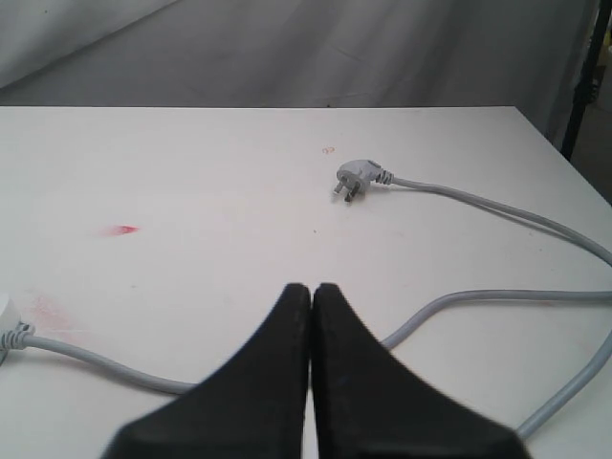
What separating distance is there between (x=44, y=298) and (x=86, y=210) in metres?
0.117

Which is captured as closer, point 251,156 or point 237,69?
point 251,156

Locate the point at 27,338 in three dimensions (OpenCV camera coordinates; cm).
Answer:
(-18.3, 8.6, 31.3)

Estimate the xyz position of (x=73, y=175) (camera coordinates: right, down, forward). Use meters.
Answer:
(-0.250, -0.036, 0.513)

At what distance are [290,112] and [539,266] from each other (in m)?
0.386

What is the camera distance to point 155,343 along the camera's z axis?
32.8cm

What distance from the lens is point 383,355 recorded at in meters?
0.082

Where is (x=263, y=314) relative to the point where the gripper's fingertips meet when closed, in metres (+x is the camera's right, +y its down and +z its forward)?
(-0.033, 0.045, 0.231)

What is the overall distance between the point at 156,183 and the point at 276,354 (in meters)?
0.451

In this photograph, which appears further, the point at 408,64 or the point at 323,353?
the point at 408,64

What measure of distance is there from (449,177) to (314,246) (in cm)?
19.1

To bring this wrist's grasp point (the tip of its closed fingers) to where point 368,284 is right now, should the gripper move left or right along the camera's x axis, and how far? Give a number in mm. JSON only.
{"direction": "right", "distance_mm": 49}

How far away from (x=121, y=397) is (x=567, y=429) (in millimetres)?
268

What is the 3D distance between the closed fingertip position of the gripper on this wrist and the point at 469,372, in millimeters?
231

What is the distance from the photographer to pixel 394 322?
1.132ft

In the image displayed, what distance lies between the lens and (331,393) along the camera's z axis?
2.78 inches

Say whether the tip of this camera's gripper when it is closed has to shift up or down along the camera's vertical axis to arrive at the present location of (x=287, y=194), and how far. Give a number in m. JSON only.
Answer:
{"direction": "up", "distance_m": 0.048}

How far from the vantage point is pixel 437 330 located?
340 millimetres

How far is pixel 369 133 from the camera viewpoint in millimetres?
606

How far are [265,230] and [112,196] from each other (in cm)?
16.8

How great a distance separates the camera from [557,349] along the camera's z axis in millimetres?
328

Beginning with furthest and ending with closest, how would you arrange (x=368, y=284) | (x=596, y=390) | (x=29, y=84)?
(x=29, y=84), (x=368, y=284), (x=596, y=390)

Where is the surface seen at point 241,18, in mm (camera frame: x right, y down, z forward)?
(-117, -349, 872)

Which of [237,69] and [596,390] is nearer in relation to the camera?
[596,390]

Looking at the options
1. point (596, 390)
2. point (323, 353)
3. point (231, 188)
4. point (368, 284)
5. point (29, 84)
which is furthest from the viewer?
point (29, 84)

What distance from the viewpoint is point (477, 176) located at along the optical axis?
1.696 ft

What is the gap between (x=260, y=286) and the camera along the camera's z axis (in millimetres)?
375
